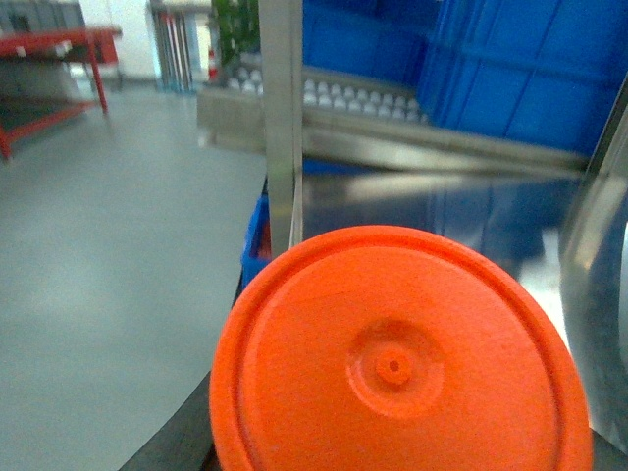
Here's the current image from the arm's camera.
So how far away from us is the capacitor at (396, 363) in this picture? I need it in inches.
3 in.

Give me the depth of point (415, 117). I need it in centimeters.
95 cm.

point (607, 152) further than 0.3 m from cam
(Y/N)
Y.

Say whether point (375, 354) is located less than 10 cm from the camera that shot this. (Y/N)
Y.

